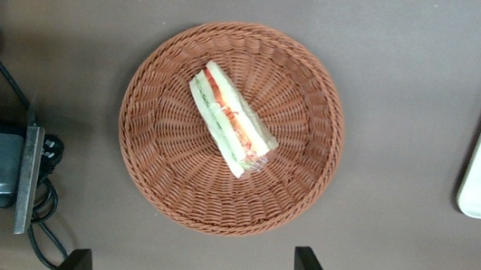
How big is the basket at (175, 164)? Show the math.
True span ≈ 29.1 cm
Edges: (120, 129), (342, 129)
Apparent span = 342 − 120 = 222 px
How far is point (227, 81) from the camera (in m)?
0.442
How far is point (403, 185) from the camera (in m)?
0.543
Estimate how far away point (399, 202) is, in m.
0.550
